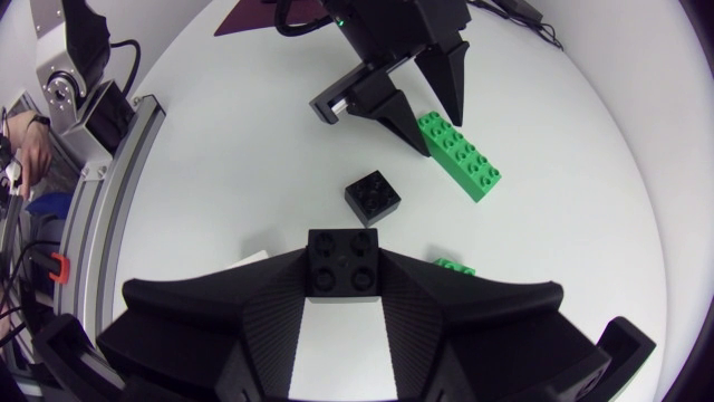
Distance of the small black brick at pixel column 341, row 248 from the lens? Measure in centimeters. No need to be exact.
Answer:
Approx. 11 centimetres.
Hey, which is nearer the camera, the point at column 172, row 142 or the point at column 194, row 213?
Answer:
The point at column 194, row 213.
please estimate depth for the point at column 222, row 137
Measure in centimeters. No need to be exact.
Answer:
Approx. 24 centimetres.
Is the point at column 403, row 178 in excess of 50 centimetres from the lens? Answer yes or no.
Answer:
No.
From the camera's point of view, which is nearer: the point at column 290, row 340 or the point at column 343, row 306?
Answer:
The point at column 290, row 340.
What is the Euclidean distance between the small black brick at pixel column 341, row 248 and the point at column 366, row 80? Measure in centimeters. No need to be exact.
Answer:
Approx. 11 centimetres.
